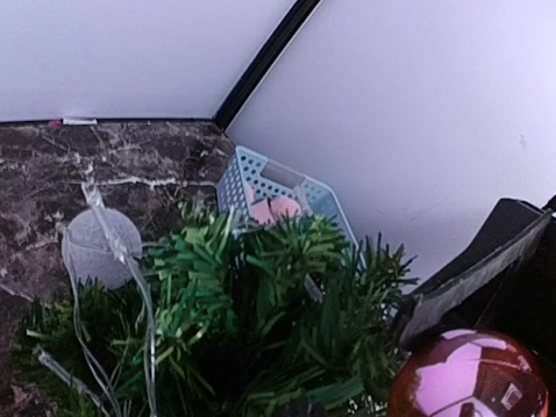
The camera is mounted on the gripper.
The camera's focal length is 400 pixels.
Where along the depth axis is point x=433, y=304, counting from the camera, in millimeters? Tell me briefly.

Estimated at 98 mm.

Range to point x=134, y=54, in millimeters? Tell me briefly.

Depth: 586 mm.

Would you say point x=164, y=285 or point x=34, y=206 is farther from the camera? Tell me briefly.

Point x=34, y=206, by depth.

What distance is there between point x=164, y=285 and point x=404, y=102, in millimeters? Tell me briefly.

Roughly 683 mm in a straight line.

I need the actual distance from point x=134, y=54 to point x=433, y=304, not the on-screen one. In millimeters, please. Tell me briefly.

Somewhere around 624 mm.

